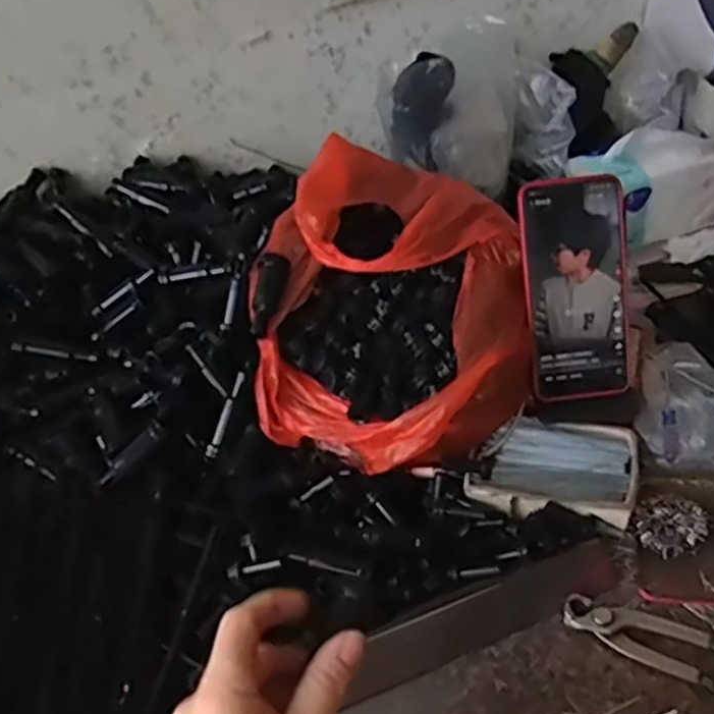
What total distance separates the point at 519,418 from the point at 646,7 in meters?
0.589

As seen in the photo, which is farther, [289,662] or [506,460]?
[506,460]

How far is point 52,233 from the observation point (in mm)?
688

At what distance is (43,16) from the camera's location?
2.266ft

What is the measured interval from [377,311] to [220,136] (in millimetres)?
326

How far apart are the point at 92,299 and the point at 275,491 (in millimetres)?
281

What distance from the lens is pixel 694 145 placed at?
2.374ft

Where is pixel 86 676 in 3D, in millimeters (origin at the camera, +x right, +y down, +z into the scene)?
(-160, 194, 429)

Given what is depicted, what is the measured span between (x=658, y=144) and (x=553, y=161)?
0.354 feet

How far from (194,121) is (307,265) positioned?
0.925ft

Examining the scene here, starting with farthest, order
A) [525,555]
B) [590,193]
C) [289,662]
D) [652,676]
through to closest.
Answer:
[590,193], [525,555], [652,676], [289,662]

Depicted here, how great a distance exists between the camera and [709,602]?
0.462 meters

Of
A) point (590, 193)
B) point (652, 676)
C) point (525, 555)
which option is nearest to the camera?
point (652, 676)

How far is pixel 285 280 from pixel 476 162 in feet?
0.946

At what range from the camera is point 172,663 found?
1.467 ft

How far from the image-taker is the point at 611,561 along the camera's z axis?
0.501 m

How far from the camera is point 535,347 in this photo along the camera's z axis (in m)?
0.547

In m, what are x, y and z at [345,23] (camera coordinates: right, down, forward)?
(-0.004, -0.325, 0.777)

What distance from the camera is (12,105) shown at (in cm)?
71.9

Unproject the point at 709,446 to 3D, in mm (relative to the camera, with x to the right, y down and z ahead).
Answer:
(279, 72, 533)

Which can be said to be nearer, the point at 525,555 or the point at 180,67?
the point at 525,555

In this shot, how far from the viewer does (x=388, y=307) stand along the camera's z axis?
56.6 centimetres

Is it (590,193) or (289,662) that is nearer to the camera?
(289,662)
